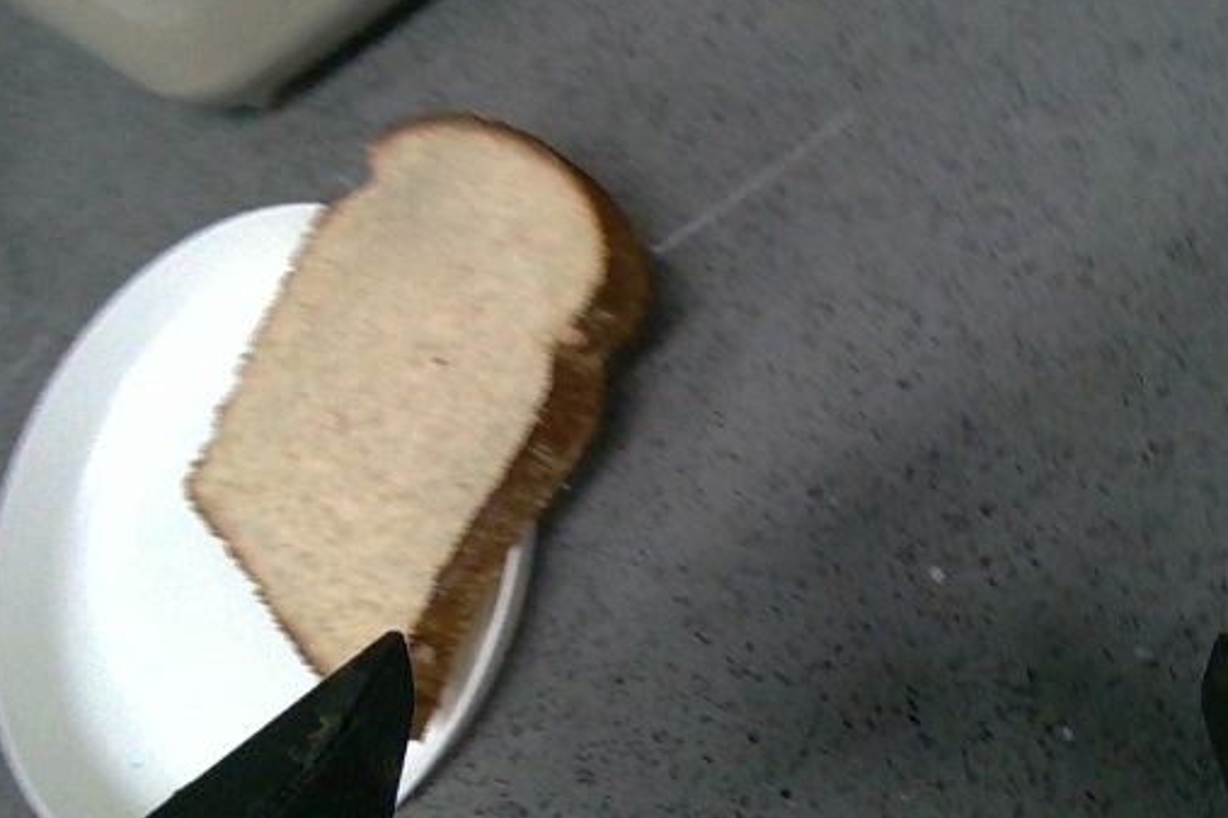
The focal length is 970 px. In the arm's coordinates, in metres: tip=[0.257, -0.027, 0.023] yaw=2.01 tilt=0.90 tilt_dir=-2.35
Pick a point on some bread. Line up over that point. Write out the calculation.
Bread: at (408, 417)
Where the gripper would land: (957, 701)
Error right in the image: about -0.119 m
Error up in the image: about 0.064 m
Image right, in the arm's axes = (cos(yaw), sin(yaw)) = (cos(2.01), sin(2.01)) = (-0.425, 0.905)
Image up, in the arm's axes = (-sin(yaw), cos(yaw)) = (-0.905, -0.425)
Move = error right * image right + error up * image up = -0.119 * (-0.425, 0.905) + 0.064 * (-0.905, -0.425) = (-0.007, -0.135) m
New position = tip + move = (0.257, -0.027) + (-0.007, -0.135) = (0.250, -0.162) m
Distance to move = sqrt((-0.007)^2 + (-0.135)^2) = 0.135 m
Lined up to begin with (within 0.02 m)? 0.135 >= 0.02, so no
